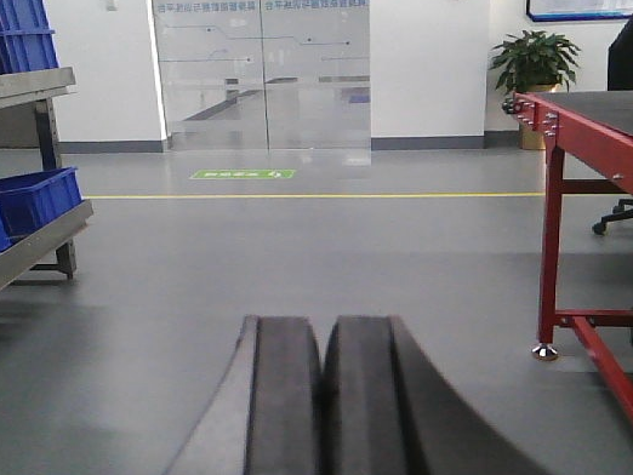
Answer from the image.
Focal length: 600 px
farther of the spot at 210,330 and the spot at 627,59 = The spot at 627,59
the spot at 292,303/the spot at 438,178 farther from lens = The spot at 438,178
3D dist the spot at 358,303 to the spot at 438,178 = 1.95 m
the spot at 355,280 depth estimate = 2.45 m
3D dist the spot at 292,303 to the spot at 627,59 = 2.04 m
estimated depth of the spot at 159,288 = 2.44 m
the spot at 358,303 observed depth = 2.25 m
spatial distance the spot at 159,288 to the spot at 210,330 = 0.46 m
